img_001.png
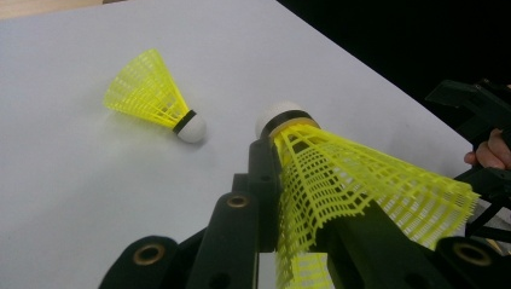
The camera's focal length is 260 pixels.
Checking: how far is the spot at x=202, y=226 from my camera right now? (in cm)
20.5 centimetres
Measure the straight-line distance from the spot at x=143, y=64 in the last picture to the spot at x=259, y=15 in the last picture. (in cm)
28.6 centimetres
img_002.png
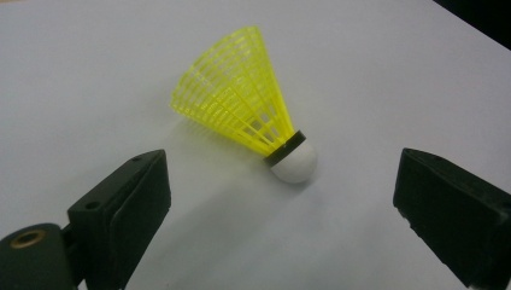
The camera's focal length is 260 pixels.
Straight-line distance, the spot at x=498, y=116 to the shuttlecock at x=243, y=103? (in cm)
24.7 centimetres
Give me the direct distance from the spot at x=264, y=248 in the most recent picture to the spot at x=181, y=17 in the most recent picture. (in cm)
19.4 centimetres
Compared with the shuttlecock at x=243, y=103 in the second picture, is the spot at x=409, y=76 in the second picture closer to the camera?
no
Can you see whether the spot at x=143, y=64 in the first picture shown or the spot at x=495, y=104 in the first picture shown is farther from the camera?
the spot at x=495, y=104 in the first picture shown
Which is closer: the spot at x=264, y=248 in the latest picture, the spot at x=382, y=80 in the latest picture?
the spot at x=264, y=248 in the latest picture
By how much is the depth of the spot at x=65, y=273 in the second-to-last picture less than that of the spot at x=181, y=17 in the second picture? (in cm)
5.9 centimetres
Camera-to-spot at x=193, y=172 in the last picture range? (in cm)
14.6 centimetres
